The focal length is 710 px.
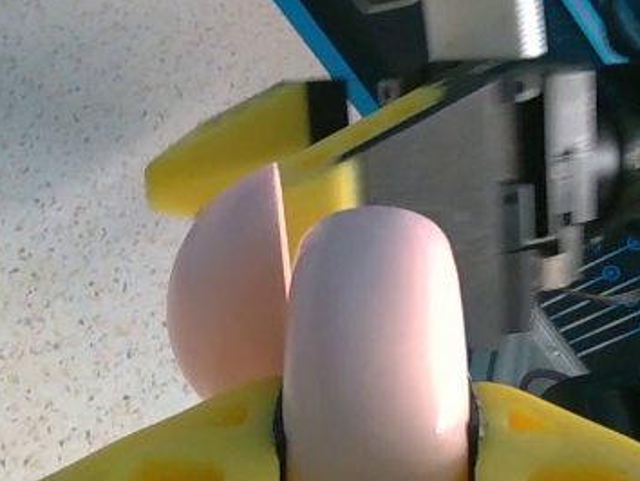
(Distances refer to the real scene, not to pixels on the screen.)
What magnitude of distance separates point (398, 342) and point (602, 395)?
1.257ft

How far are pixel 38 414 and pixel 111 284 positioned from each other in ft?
0.25

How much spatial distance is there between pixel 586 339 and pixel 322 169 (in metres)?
0.69

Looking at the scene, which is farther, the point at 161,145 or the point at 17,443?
the point at 161,145

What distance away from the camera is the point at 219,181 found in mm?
233

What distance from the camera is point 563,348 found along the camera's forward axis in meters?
0.75

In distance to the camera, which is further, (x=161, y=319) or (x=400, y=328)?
(x=161, y=319)

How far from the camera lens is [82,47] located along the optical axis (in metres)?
0.42

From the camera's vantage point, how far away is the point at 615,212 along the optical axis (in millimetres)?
211

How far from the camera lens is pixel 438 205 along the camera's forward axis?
14.4 centimetres

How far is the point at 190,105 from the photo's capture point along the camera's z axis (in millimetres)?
468

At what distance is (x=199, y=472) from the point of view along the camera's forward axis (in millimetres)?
73

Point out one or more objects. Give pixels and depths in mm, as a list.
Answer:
- round pink charging case (371,367): 70 mm

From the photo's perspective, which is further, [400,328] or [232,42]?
[232,42]

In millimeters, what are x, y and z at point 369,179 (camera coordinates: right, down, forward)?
(10, -12, 137)

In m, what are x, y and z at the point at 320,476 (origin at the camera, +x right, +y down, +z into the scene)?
(0.000, 0.023, 0.071)

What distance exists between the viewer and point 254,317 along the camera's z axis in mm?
112
